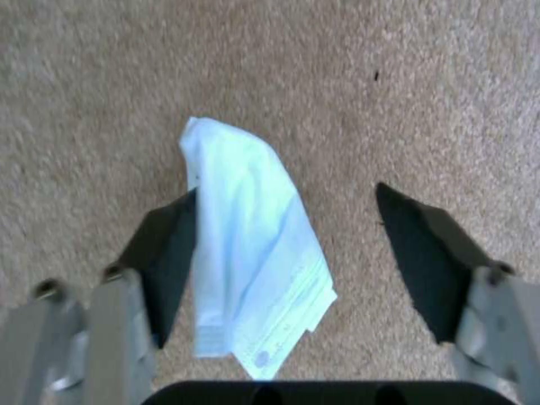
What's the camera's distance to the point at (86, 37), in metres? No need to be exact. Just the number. 0.13
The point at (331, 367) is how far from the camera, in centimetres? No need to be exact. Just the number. 18
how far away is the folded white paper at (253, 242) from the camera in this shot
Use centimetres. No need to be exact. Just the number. 15
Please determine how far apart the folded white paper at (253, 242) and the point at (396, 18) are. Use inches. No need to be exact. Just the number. 5
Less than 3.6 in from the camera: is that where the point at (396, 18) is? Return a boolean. false
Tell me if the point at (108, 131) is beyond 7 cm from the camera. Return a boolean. true
